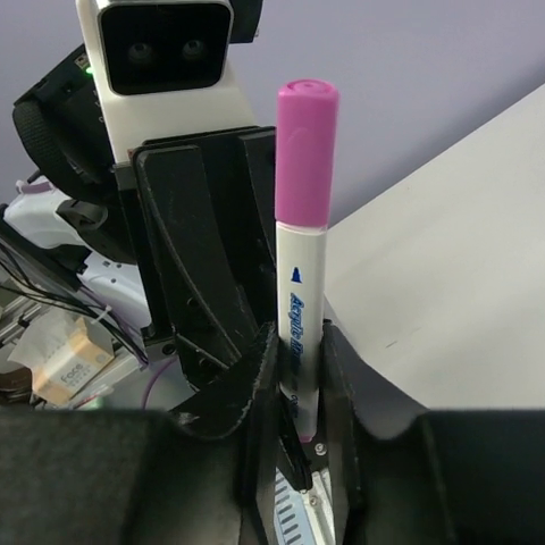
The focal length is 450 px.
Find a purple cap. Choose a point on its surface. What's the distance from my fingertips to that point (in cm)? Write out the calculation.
Where the fingertips would meet: pixel (302, 335), depth ≈ 14.9 cm
Purple cap: pixel (307, 101), depth ≈ 8.9 cm
Ahead = object depth - fingertip depth = 8.9 - 14.9 = -6.0 cm
Right of the fingertips ≈ 0.2 cm
Down from the fingertips ≈ -5.5 cm
Straight-line distance = √(ahead² + right² + down²) = √((-6.0)² + 0.2² + (-5.5)²) = 8.1 cm
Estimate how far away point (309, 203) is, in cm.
10.4
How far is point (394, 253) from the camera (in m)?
0.66
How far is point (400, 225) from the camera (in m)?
0.69
